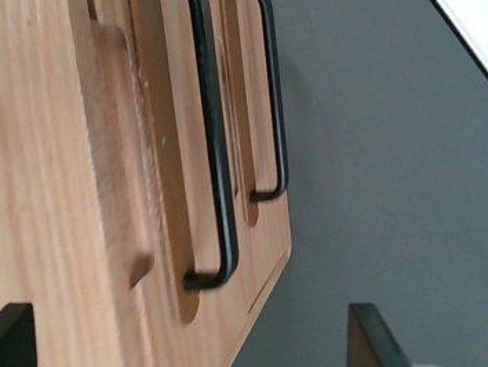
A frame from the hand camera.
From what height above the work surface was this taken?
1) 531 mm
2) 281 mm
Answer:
1
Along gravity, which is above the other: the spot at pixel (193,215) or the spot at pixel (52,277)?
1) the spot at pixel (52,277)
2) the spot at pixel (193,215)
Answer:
1
